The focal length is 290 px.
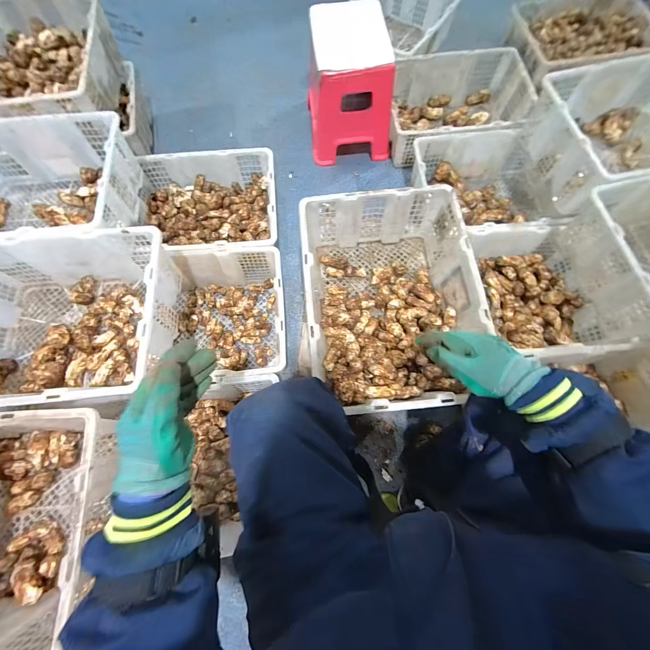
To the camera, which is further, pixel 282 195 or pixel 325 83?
pixel 282 195

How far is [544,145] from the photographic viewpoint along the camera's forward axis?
81.8 cm

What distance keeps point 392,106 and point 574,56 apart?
2.213ft

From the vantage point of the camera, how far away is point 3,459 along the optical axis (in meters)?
0.589

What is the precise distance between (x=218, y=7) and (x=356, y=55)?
87.8 centimetres

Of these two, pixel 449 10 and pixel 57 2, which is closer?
pixel 57 2

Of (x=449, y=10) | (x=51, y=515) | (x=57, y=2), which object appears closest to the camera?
(x=51, y=515)

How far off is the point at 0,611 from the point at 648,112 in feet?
6.371

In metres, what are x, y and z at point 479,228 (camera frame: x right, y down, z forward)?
(0.427, -0.267, 0.813)

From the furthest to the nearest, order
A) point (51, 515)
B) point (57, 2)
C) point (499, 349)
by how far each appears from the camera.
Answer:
1. point (57, 2)
2. point (51, 515)
3. point (499, 349)

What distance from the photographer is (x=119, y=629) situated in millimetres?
234

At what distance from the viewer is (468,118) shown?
1068 mm

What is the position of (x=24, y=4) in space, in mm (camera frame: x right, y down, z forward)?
(-867, -925, 848)

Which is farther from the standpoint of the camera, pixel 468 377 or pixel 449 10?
pixel 449 10

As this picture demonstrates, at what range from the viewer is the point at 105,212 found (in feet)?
2.174

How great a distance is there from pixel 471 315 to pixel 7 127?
3.926 feet

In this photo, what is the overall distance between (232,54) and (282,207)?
2.438 ft

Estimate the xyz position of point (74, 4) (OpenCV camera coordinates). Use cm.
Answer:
(-83.0, -106.1, 97.6)

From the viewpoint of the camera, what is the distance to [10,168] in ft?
2.650

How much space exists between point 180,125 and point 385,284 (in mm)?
1046

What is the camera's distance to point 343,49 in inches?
32.91

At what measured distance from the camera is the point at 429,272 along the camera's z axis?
0.753 m

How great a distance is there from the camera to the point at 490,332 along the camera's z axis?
0.557 metres
